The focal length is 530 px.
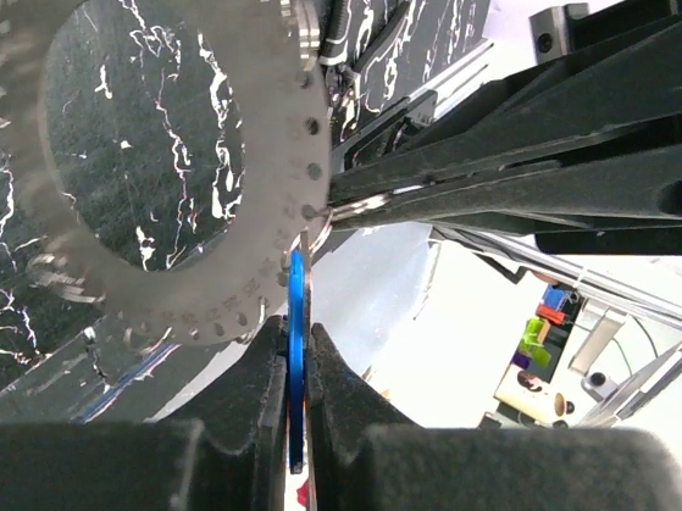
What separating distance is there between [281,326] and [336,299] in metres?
0.513

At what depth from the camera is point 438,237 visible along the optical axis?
0.940m

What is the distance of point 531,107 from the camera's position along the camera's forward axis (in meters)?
0.123

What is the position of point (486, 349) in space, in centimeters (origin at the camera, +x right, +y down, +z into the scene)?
(80.1, 52.3, 298.1)

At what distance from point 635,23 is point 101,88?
21.6 cm

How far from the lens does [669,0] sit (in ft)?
0.488

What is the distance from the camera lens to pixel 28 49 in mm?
202

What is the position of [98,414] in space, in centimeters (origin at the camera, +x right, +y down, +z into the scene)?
(-15.9, 10.4, 33.2)

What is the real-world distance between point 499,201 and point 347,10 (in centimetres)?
31.4

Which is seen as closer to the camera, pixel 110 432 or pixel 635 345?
pixel 110 432

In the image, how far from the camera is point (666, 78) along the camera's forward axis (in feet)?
0.377

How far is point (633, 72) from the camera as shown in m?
0.117

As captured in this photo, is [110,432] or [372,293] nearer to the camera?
[110,432]

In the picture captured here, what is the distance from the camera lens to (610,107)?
0.391 ft

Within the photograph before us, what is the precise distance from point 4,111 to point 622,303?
839mm

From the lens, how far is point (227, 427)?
0.073 meters

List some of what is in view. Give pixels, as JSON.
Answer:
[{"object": "keyring", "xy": [284, 151]}]

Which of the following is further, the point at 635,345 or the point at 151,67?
the point at 635,345
